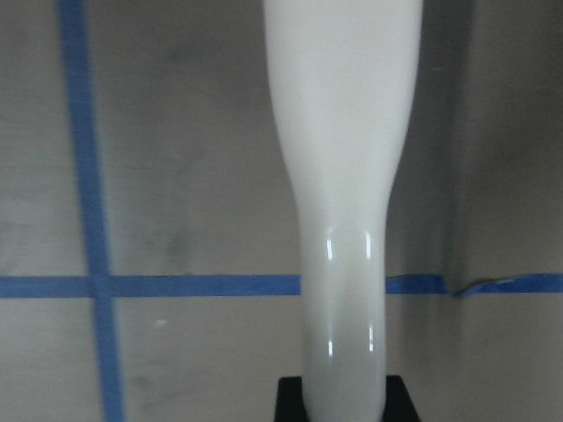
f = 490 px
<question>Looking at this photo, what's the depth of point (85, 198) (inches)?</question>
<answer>Estimated at 8.1 inches.</answer>
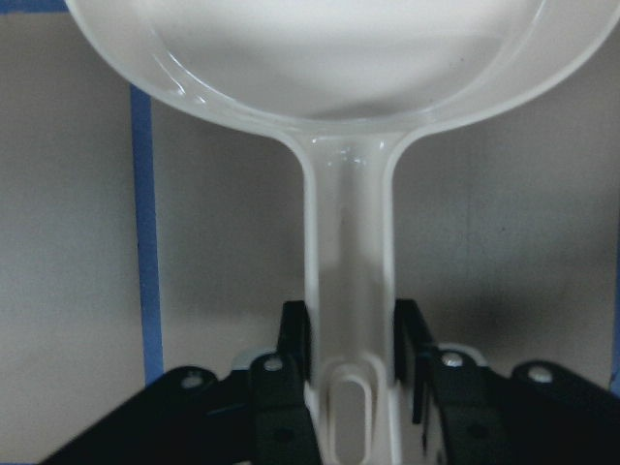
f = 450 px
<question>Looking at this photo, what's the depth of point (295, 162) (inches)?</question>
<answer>Estimated at 8.7 inches.</answer>
